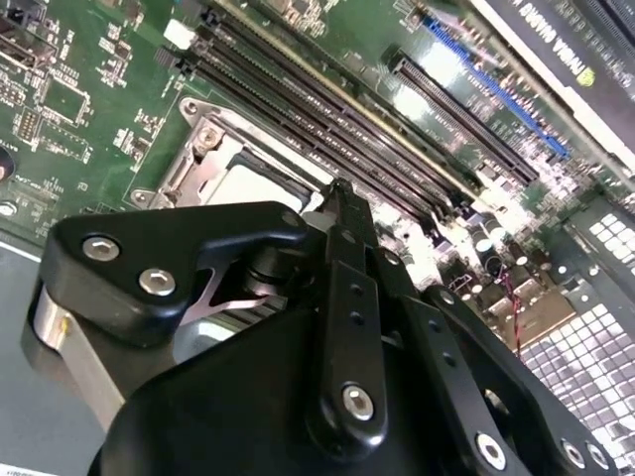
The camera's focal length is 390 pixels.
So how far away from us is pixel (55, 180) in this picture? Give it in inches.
Roughly 7.5 inches.
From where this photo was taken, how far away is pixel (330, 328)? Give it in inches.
Roughly 3.1 inches.
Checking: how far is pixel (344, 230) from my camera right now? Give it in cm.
Roughly 12.3 centimeters.
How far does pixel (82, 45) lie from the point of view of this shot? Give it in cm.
Roughly 15.6 centimeters.
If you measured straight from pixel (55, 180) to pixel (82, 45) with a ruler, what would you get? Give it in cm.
Roughly 7.1 centimeters.
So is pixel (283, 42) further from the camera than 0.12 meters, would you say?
Yes.
